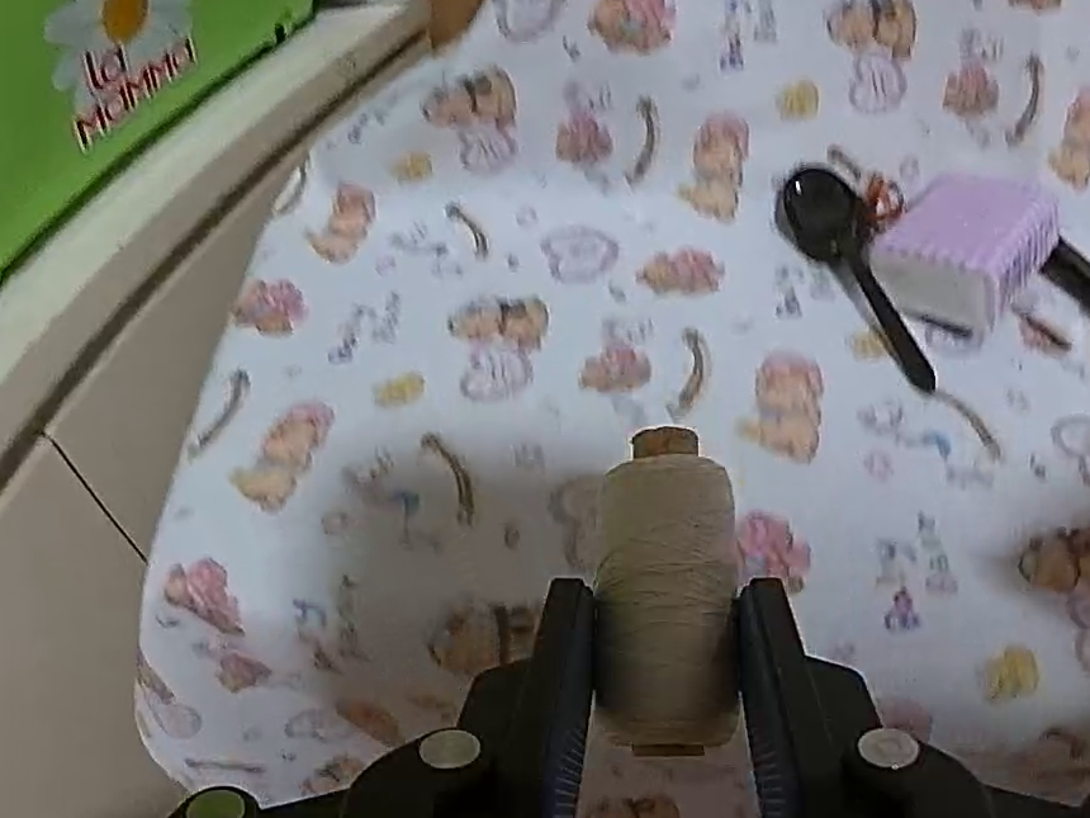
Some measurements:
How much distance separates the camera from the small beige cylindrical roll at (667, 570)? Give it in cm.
It's about 11.7 cm away.
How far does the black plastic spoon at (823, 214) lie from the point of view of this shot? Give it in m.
Around 0.304 m.
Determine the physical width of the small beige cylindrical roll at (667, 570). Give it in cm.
Around 2.1 cm, I'd say.
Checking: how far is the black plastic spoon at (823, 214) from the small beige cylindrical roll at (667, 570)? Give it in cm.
approx 22.2 cm
